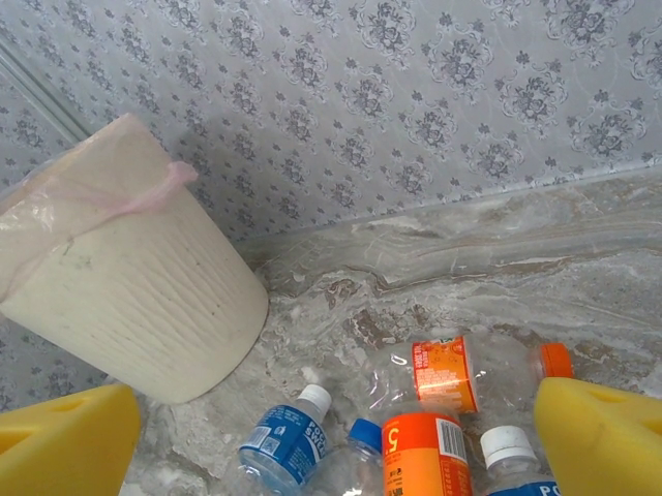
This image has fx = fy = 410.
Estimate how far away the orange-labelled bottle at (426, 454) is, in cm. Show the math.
True size ≈ 5.4 cm
Opposite edges: (383, 454), (464, 454)
Apparent size = 464 - 383 = 81 px
Depth = focal length * true size / apparent size = 410 * 5.4 / 81 = 27.3 cm
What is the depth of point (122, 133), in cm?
41.1
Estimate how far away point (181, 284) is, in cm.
44.8
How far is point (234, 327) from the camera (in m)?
0.508
